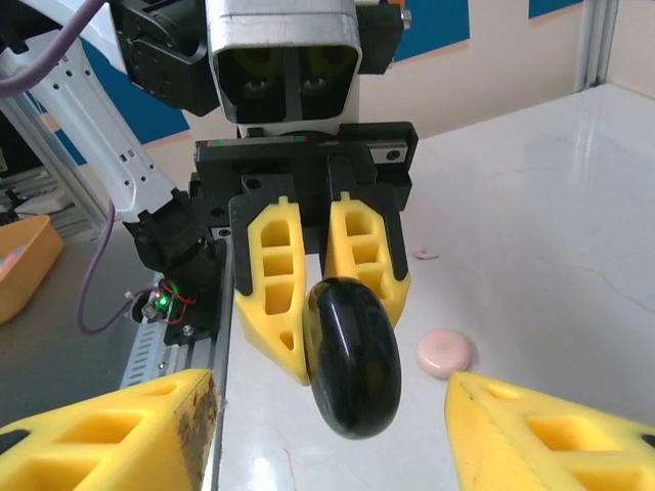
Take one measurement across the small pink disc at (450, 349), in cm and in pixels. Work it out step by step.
Real size ≈ 5.3 cm
Edge pixels: (419, 363), (471, 340)
Size in the image = √((471 - 419)² + (363 - 340)²) = 57 px
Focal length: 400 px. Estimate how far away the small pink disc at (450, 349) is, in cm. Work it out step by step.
Depth = focal length · real size / size in the image = 400 · 5.3 / 57 = 37.2 cm
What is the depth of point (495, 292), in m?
0.431
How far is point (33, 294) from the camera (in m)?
0.686
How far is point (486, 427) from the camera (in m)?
0.072
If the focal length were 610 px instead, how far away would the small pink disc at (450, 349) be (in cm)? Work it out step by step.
Depth = focal length · real size / size in the image = 610 · 5.3 / 57 = 56.7 cm
